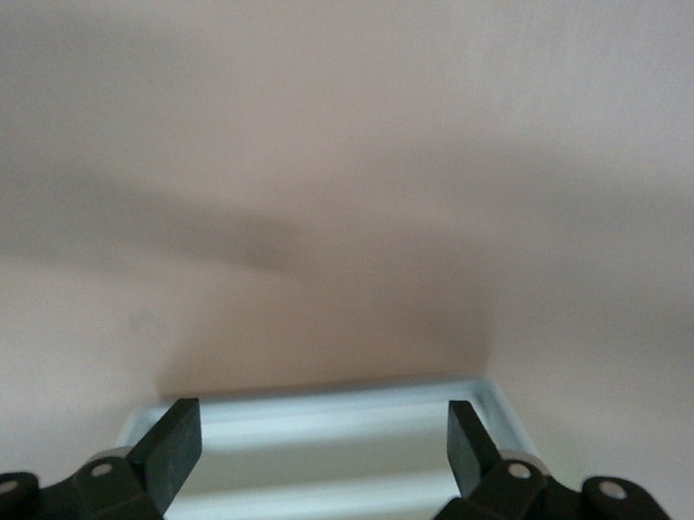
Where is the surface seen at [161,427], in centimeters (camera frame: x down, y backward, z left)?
(4.9, -12.7, 5.8)

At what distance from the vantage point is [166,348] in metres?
0.31

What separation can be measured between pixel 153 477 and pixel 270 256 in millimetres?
180

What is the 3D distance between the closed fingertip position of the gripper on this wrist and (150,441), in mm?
66

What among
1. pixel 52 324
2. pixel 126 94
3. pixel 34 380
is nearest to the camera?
pixel 126 94

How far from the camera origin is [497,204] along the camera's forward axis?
27.9 centimetres

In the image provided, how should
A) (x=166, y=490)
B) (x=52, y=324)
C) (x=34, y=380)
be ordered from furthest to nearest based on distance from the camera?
(x=34, y=380)
(x=52, y=324)
(x=166, y=490)

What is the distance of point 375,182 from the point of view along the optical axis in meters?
0.27

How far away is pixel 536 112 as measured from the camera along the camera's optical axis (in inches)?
9.95

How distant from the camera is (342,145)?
25.3 centimetres

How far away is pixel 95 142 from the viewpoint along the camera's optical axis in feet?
0.79

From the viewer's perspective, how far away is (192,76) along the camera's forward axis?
22.8 centimetres

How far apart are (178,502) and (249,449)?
7.6 centimetres

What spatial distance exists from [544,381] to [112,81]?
383 millimetres

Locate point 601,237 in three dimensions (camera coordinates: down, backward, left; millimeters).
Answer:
(-19, -298, -179)

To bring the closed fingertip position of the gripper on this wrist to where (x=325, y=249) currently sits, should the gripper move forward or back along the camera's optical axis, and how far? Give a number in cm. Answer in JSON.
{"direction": "forward", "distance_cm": 12.1}

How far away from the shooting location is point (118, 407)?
335 mm

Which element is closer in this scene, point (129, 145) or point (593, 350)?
point (129, 145)

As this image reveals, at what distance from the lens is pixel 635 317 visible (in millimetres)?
336

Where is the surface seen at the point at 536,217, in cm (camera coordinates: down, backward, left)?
(-3.3, -28.6, -12.7)

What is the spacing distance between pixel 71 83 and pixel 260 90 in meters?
0.10

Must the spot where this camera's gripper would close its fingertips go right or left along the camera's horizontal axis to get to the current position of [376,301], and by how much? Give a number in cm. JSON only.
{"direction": "right", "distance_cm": 3.0}

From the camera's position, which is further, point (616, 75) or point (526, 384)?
point (526, 384)

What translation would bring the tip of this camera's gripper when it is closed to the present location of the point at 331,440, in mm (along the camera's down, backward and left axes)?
(80, -175, 5)

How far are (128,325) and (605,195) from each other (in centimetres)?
34.5

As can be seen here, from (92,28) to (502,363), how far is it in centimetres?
35.5

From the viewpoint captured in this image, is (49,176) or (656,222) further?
(656,222)
